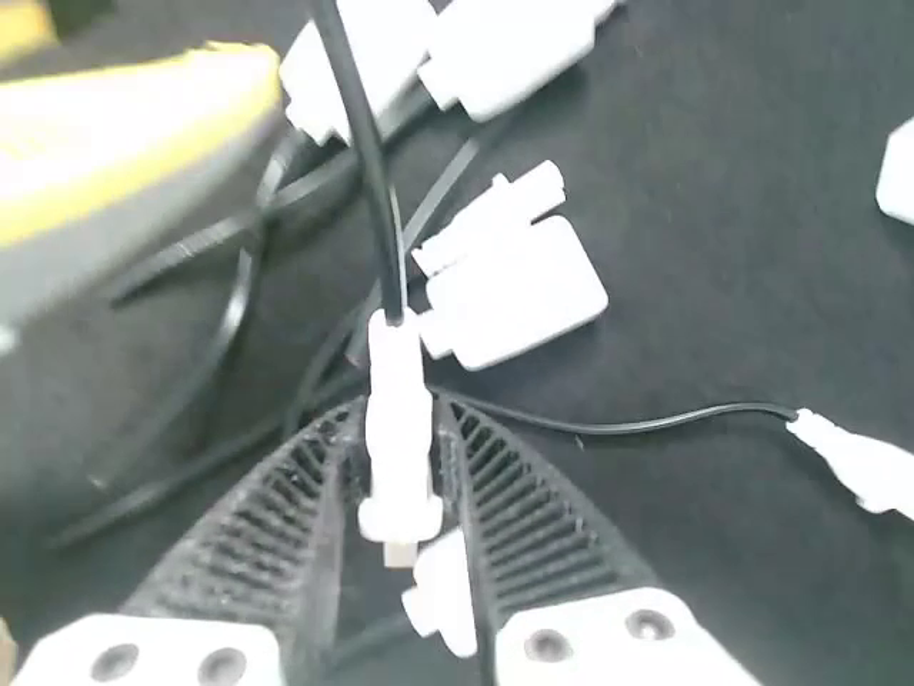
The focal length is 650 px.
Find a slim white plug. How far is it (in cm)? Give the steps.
Pixel: (396, 365)
Edges: (366, 428), (432, 428)
Span in pixels = 432 − 366 = 66 px
Physical span ≈ 1.3 cm
Depth = focal length × physical span ÷ span in pixels = 650 × 1.3 ÷ 66 = 12.8 cm
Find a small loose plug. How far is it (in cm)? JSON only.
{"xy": [857, 465], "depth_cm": 19.9}
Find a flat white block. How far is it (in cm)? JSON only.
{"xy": [509, 292], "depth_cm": 19.5}
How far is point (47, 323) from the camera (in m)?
0.214
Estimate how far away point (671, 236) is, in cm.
21.9
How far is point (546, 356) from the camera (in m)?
0.212
